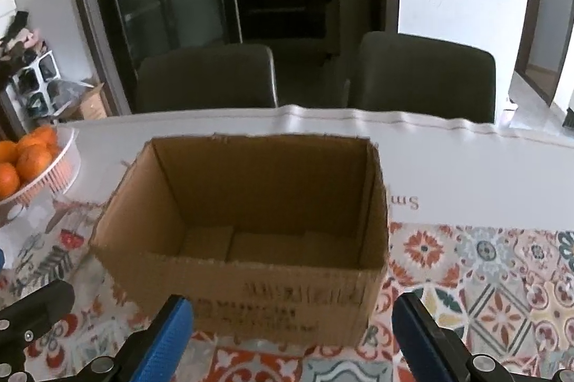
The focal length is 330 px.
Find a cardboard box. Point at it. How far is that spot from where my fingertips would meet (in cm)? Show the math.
Where the fingertips would meet: pixel (293, 302), depth ≈ 12.9 cm
Cardboard box: pixel (270, 231), depth ≈ 40.0 cm
Ahead = object depth - fingertip depth = 40.0 - 12.9 = 27.1 cm
Right of the fingertips ≈ -2.7 cm
Down from the fingertips ≈ -1.3 cm
Distance = sqrt(ahead^2 + right^2 + down^2) = sqrt(27.1^2 + (-2.7)^2 + (-1.3)^2) = 27.3 cm
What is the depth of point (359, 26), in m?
1.384
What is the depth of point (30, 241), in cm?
34.0
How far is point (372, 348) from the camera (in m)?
0.305
